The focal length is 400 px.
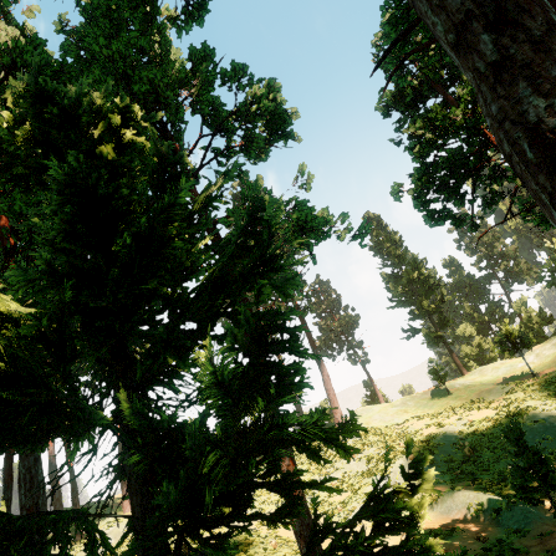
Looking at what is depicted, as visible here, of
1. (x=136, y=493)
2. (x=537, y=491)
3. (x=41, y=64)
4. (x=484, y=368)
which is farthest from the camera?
(x=484, y=368)

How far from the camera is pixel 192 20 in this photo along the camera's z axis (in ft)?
36.7

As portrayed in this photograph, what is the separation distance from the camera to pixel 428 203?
71.8ft

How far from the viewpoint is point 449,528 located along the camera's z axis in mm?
16786

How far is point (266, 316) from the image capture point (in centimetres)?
352

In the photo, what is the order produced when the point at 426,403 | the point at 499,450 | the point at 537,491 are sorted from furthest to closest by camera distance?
the point at 426,403
the point at 499,450
the point at 537,491

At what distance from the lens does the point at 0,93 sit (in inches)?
466

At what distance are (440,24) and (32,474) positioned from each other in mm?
14196

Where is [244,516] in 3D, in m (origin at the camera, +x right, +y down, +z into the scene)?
(-0.34, 2.30, 3.88)

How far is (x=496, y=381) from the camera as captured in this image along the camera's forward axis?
4263 centimetres

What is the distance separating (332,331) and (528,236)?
1642 inches

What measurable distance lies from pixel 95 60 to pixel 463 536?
2189 centimetres

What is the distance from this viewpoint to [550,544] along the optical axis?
44.9 feet

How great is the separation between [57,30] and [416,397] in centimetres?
4150

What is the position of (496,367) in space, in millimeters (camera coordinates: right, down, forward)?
(24287, 9984, 47143)

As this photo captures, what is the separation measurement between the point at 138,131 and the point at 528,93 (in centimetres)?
432

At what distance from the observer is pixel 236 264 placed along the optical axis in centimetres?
477

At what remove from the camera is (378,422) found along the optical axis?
127ft

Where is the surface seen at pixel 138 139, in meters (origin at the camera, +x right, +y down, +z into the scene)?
(-1.74, -1.72, 4.78)

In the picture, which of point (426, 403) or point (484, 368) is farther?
point (484, 368)

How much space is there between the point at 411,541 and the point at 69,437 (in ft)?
13.3

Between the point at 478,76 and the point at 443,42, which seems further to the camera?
the point at 443,42

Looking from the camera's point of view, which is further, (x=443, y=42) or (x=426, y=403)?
(x=426, y=403)
